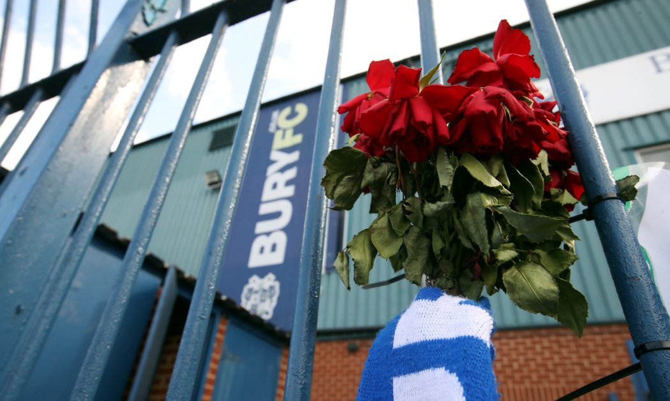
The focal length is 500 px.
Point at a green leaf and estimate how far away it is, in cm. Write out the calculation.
Position in the image: (538, 226)
Opposite edges: (496, 209), (578, 238)
Apparent size = √((578 − 496)² + (238 − 209)²) = 87 px
Actual size ≈ 7.2 cm
Depth = focal length × actual size ÷ apparent size = 500 × 7.2 ÷ 87 = 41.4 cm
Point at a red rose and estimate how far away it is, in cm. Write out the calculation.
Position in the image: (412, 115)
Opposite edges: (366, 135), (472, 90)
Apparent size = √((472 − 366)² + (135 − 90)²) = 115 px
Actual size ≈ 10.9 cm
Depth = focal length × actual size ÷ apparent size = 500 × 10.9 ÷ 115 = 47.4 cm
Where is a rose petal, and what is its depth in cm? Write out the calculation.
Position in the image: (470, 65)
Opposite edges: (446, 80), (490, 55)
Apparent size = √((490 − 446)² + (80 − 55)²) = 51 px
Actual size ≈ 5.0 cm
Depth = focal length × actual size ÷ apparent size = 500 × 5.0 ÷ 51 = 49.0 cm
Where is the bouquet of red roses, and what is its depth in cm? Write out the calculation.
Position in the image: (464, 182)
Opposite edges: (375, 61), (579, 334)
Apparent size = √((579 − 375)² + (334 − 61)²) = 341 px
Actual size ≈ 32.8 cm
Depth = focal length × actual size ÷ apparent size = 500 × 32.8 ÷ 341 = 48.1 cm
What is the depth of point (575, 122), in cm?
52.6
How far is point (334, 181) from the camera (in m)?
0.543
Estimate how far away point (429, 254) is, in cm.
49.1
